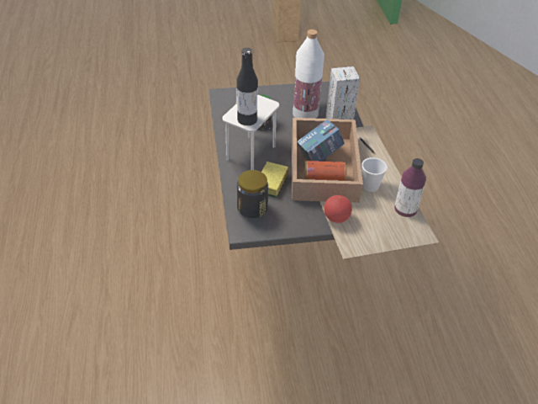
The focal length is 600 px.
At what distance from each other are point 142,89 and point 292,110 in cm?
191.9

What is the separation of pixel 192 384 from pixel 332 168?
111.6 centimetres

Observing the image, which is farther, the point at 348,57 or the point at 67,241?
the point at 348,57

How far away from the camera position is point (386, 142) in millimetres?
3452

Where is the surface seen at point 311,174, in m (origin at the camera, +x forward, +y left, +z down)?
(1.785, -0.125, -0.081)

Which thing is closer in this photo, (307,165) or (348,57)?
(307,165)

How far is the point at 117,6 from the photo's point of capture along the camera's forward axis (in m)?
4.506

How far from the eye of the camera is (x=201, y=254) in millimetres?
2837

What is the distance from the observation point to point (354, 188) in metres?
1.740

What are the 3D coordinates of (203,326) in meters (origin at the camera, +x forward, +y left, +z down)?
(2.558, 0.279, 0.528)

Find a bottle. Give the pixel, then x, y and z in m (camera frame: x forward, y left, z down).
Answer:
[247,90], at (1.674, 0.059, -0.308)

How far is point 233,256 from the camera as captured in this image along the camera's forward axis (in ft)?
9.300

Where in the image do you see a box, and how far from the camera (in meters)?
(342, 93), 1.920 meters

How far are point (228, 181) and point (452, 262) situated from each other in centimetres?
145.1

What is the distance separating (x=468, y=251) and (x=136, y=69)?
92.70 inches

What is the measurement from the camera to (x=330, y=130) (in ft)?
6.047

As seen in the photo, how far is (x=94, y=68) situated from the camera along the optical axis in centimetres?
391.5

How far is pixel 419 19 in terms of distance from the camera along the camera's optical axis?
4469 mm

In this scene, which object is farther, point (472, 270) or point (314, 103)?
point (472, 270)
